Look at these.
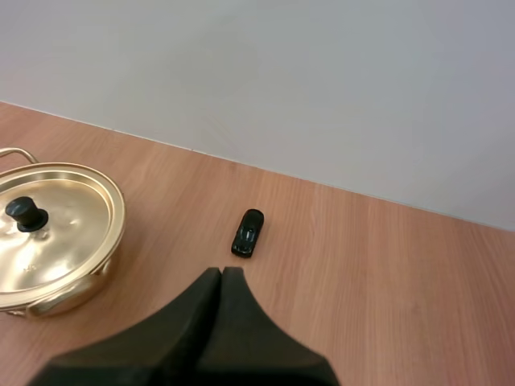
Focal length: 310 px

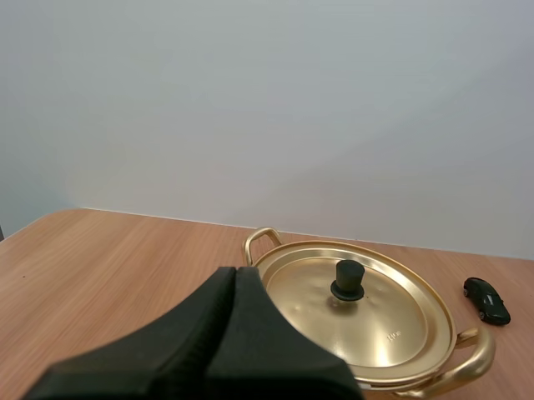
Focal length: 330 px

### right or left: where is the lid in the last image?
Right.

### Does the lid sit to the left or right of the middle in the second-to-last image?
Left.

